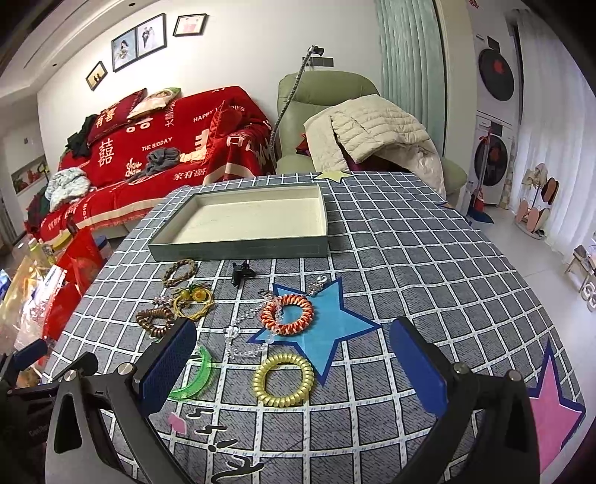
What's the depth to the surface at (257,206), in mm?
474 mm
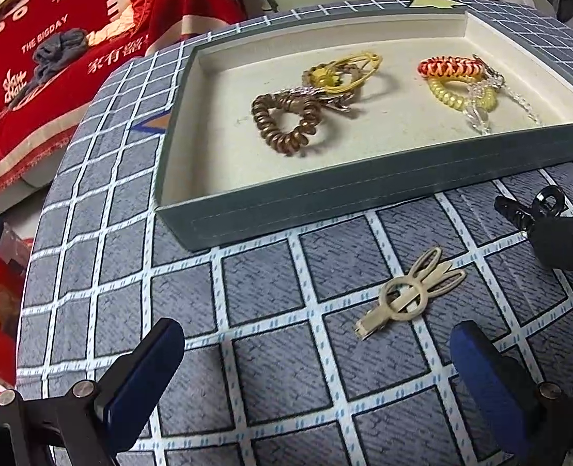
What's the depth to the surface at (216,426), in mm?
108 mm
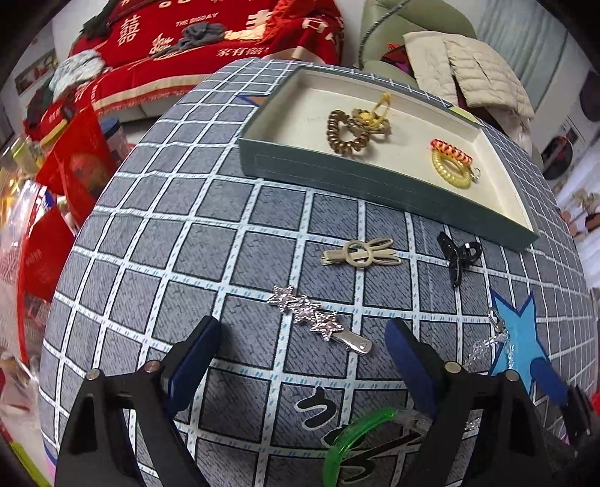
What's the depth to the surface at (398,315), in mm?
130 mm
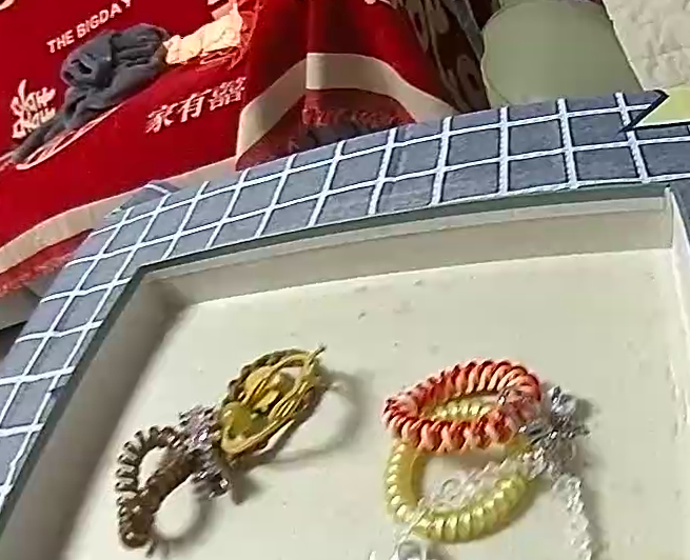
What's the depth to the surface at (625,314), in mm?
254 mm
